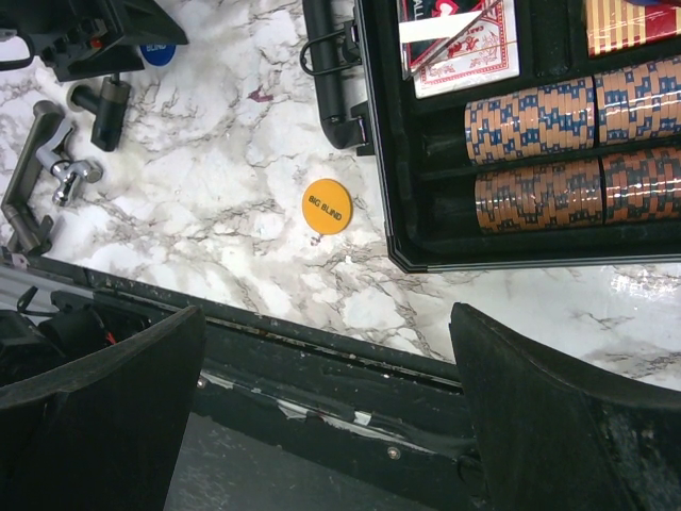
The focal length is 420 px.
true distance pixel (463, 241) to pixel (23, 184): 582mm.
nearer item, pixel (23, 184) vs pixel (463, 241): Pixel (463, 241).
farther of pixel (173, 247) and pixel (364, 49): Pixel (173, 247).
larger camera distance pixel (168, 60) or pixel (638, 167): Pixel (168, 60).
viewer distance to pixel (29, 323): 472mm.
